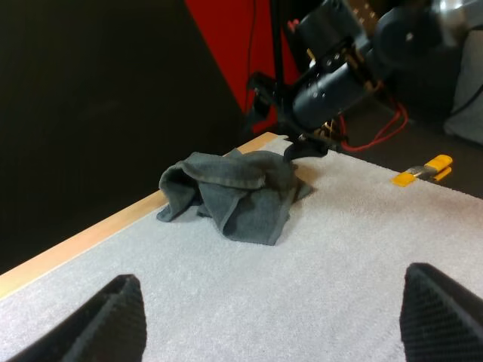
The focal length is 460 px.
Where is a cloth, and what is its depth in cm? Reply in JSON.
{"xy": [247, 191], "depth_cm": 74.2}
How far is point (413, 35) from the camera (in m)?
0.43
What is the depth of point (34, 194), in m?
1.17
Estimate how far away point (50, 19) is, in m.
1.06
